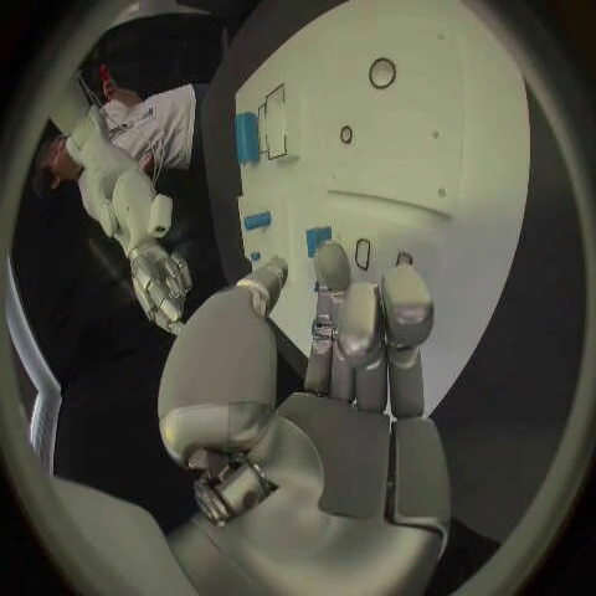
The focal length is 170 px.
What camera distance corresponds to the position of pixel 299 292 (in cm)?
24.2

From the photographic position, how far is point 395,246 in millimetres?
119

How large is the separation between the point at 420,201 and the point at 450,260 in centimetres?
3.9

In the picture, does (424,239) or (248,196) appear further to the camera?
(248,196)

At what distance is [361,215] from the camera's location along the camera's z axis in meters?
0.13

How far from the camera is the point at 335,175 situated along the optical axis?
0.439 feet

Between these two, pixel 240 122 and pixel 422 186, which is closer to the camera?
pixel 422 186

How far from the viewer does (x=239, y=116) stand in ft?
0.57

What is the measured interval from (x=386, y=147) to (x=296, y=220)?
12.1 cm

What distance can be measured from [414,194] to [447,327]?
8.8cm

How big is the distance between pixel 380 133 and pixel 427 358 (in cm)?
16.0

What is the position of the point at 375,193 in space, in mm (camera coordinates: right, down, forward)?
(57, -65, 113)

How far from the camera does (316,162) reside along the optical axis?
146 millimetres

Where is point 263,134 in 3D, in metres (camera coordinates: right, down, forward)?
(-0.049, -0.172, 0.179)

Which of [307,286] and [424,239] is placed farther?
[307,286]

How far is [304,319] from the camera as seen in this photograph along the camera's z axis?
0.846 feet

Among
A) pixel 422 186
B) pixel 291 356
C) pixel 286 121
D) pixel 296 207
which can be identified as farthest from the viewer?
pixel 291 356

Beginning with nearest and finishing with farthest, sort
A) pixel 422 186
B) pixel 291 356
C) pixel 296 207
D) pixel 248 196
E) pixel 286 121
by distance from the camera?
pixel 422 186, pixel 286 121, pixel 296 207, pixel 248 196, pixel 291 356

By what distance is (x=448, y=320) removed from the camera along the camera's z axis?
104 mm

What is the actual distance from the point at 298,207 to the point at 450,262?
6.16 inches

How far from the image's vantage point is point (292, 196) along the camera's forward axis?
0.19 metres

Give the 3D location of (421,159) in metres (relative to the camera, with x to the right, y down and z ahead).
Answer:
(0.079, -0.074, 0.080)

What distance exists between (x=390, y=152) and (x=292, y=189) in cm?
11.6
